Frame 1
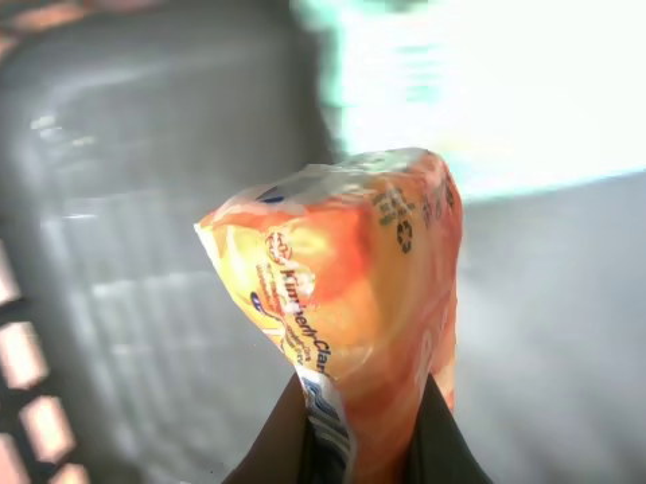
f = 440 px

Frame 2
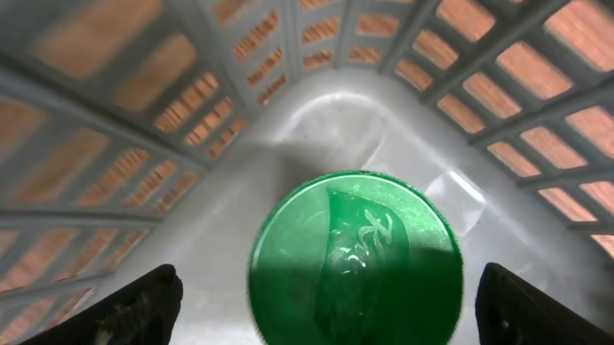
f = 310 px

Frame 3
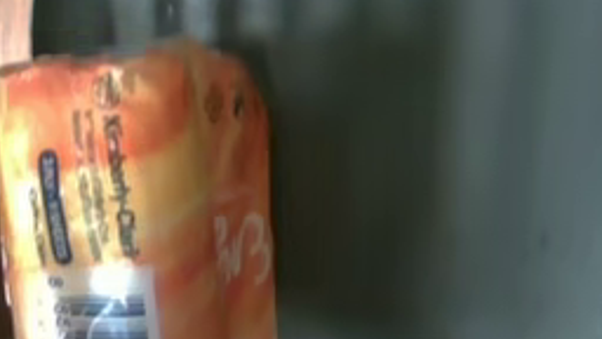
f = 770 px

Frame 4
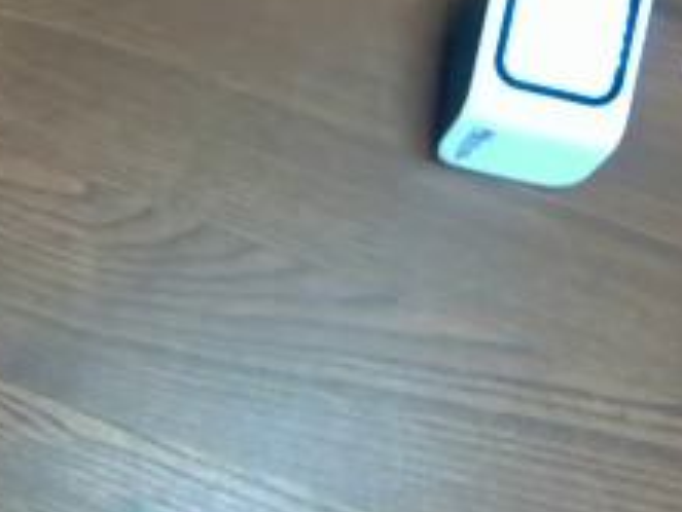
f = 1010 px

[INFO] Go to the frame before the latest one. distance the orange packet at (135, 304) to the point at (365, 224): 5.6 centimetres
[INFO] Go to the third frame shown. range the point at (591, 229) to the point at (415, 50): 4.1 centimetres
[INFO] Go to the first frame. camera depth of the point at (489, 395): 18.4 centimetres
